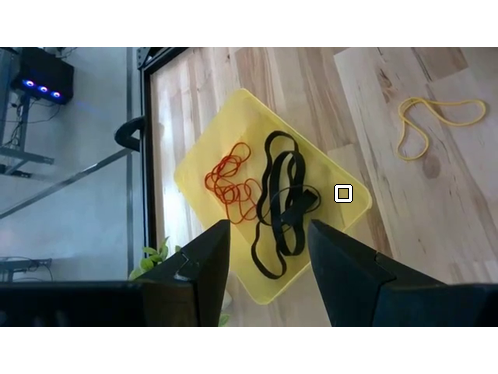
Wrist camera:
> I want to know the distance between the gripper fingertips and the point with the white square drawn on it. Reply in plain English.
The point with the white square drawn on it is 25.3 centimetres away.
